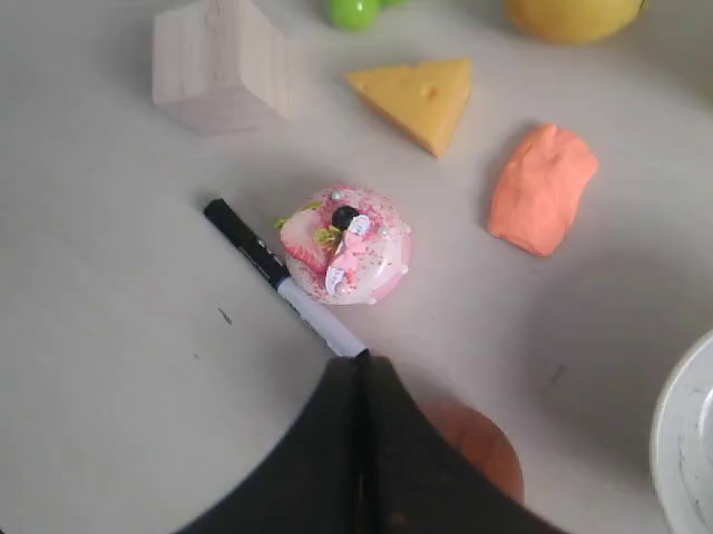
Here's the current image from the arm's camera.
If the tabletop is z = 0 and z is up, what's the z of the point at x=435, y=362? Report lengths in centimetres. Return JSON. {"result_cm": 0.0}
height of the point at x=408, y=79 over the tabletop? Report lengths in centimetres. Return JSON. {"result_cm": 3.0}
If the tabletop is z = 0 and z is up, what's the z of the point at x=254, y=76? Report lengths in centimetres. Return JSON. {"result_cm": 4.7}
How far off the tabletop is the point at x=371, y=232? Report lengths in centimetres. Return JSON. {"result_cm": 4.8}
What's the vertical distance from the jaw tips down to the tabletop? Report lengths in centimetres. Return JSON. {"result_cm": 20.3}
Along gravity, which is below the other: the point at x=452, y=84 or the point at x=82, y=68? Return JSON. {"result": "point at x=82, y=68"}
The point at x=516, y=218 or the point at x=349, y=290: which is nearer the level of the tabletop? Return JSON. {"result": "point at x=516, y=218"}
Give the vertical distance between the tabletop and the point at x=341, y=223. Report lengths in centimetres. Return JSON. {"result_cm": 5.6}
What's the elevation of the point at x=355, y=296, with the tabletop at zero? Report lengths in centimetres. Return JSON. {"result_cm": 4.4}
